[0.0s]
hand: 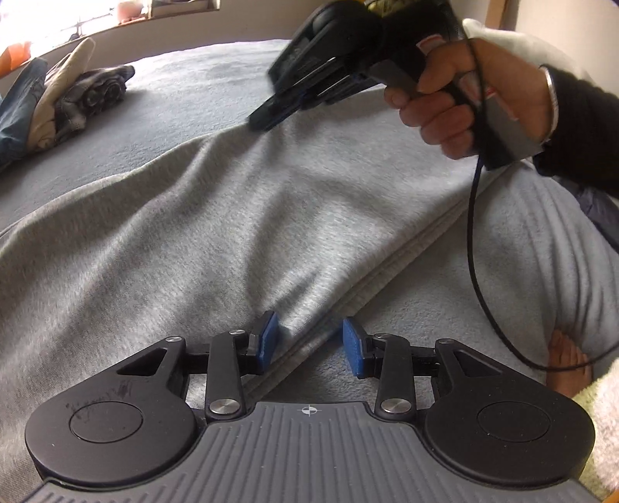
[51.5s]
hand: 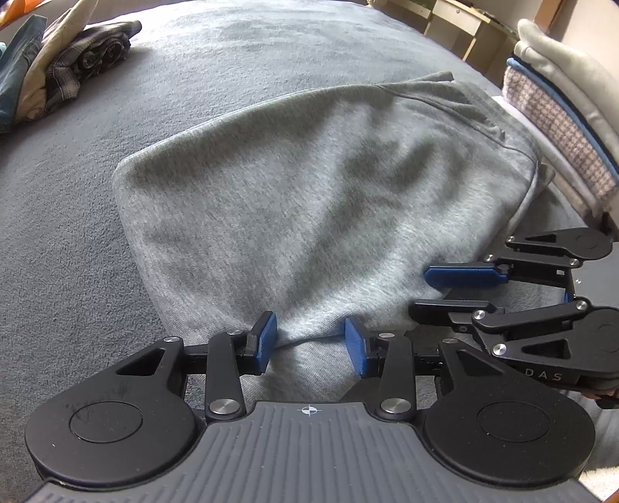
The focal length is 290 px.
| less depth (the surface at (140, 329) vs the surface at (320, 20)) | The surface at (140, 329) |
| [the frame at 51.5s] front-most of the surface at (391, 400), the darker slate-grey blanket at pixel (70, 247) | The surface at (391, 400) |
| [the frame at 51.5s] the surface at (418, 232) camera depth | 213 millimetres |
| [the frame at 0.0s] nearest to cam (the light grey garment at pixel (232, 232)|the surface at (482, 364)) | The surface at (482, 364) |
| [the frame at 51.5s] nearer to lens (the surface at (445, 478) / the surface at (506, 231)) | The surface at (445, 478) |
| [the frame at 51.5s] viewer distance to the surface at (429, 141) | 265 millimetres |
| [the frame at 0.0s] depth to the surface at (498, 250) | 216 millimetres |
